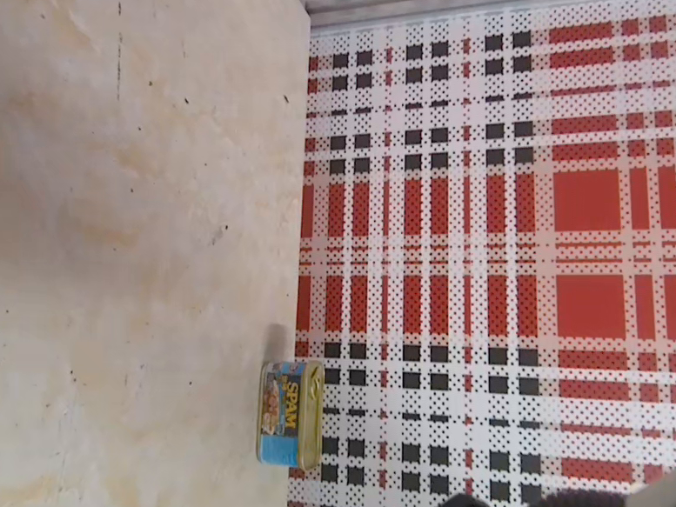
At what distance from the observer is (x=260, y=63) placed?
60.3 centimetres

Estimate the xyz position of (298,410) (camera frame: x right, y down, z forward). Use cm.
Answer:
(-3.8, 14.6, 58.5)

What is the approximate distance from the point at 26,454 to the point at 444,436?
1.604ft

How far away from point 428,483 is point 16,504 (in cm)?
48.9

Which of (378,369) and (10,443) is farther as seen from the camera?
(378,369)

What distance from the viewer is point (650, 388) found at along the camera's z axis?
63.9 cm

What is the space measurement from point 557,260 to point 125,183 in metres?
0.494

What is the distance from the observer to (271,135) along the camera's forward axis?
626 millimetres

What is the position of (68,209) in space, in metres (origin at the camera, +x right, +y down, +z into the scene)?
(-0.159, -0.025, 0.346)

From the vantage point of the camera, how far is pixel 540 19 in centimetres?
72.6

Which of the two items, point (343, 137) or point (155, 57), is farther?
point (343, 137)

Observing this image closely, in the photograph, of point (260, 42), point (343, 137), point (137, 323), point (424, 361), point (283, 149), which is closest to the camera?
point (137, 323)

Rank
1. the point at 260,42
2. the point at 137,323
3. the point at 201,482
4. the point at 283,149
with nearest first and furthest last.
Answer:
the point at 137,323 < the point at 201,482 < the point at 260,42 < the point at 283,149

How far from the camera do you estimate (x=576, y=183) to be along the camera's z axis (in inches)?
27.12

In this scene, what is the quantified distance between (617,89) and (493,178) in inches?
6.68

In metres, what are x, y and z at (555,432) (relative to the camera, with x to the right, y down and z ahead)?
(0.243, 0.187, 0.661)

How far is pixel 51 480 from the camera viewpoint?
333 millimetres

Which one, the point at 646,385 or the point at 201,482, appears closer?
the point at 201,482

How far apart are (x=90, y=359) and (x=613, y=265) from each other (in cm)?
55.6

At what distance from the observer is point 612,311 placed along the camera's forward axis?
2.165 feet

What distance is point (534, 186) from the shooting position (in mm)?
702

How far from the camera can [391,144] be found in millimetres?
761

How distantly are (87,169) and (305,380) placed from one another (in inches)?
12.11
